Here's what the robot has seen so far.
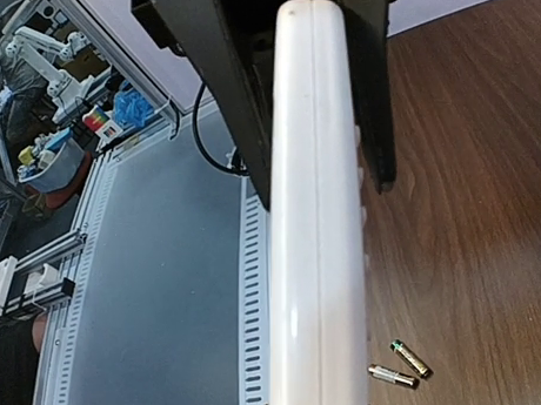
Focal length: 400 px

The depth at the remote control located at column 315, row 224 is 66 millimeters.
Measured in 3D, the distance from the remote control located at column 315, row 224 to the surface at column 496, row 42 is 548 millimeters.
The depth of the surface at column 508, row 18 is 474 millimeters.
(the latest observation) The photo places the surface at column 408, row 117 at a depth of 471 millimeters.
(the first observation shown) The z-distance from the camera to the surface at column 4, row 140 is 2893 millimeters.
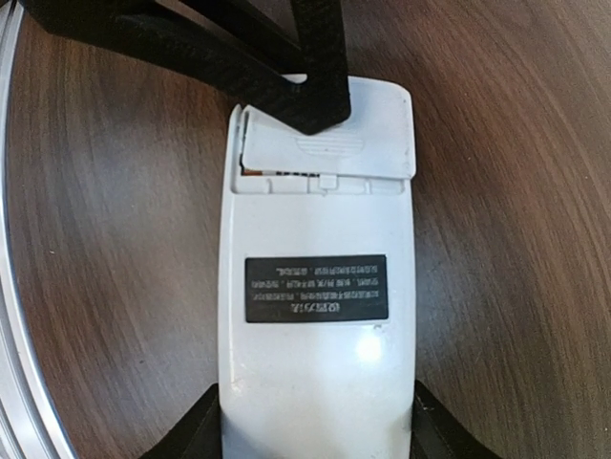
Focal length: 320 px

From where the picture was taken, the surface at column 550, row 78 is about 112 millimeters away.
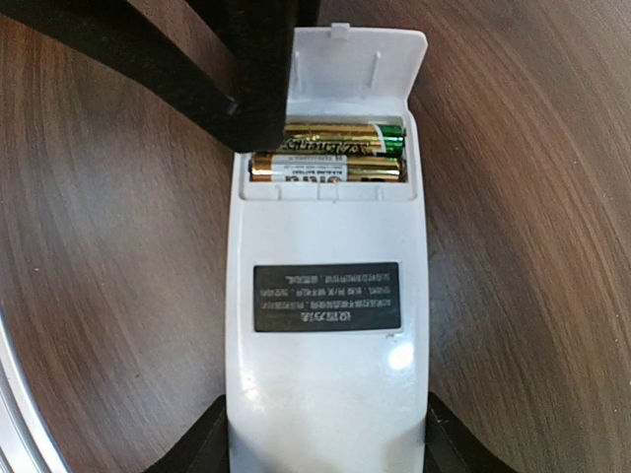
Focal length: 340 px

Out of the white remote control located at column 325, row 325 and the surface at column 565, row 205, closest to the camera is the white remote control located at column 325, row 325.
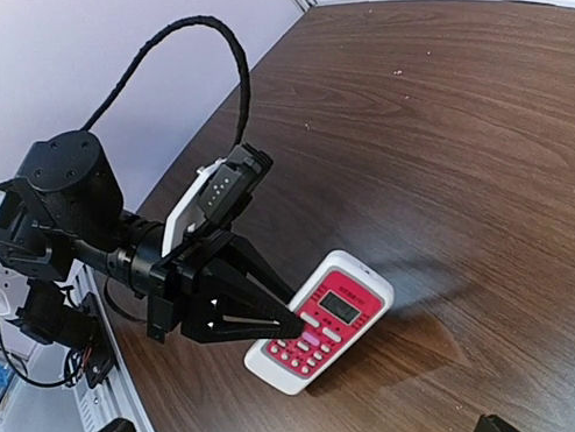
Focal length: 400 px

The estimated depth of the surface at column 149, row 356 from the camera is 465 millimeters.
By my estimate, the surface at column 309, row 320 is 269 millimeters from the camera.
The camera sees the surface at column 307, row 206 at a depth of 436 millimeters.
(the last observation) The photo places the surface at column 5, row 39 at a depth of 511 millimeters.
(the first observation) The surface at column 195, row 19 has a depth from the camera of 100 millimeters.
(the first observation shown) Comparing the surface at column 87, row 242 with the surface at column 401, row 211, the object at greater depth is the surface at column 87, row 242.
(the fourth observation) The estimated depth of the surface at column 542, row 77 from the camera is 334 millimeters.
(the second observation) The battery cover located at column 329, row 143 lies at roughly 87 millimeters from the camera.
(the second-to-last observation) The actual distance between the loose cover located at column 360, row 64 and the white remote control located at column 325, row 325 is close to 72 millimeters.
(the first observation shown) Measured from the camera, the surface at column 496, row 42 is 461 millimeters away.
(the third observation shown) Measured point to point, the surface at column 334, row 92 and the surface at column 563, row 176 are 102 millimeters apart.
